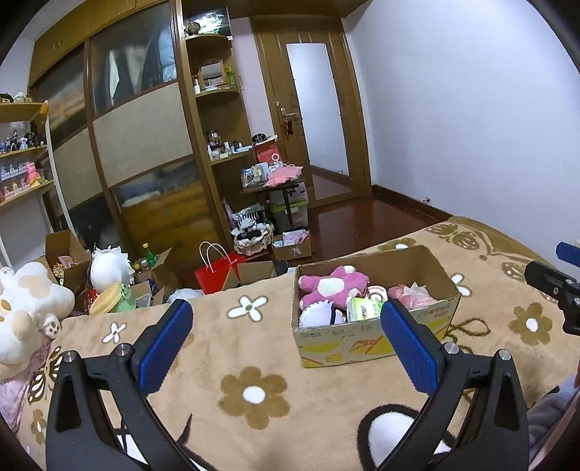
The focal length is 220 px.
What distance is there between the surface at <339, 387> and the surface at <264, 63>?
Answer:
2.14 metres.
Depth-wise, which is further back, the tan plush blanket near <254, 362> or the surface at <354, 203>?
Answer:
The surface at <354, 203>.
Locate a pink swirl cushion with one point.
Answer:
Pink swirl cushion not found.
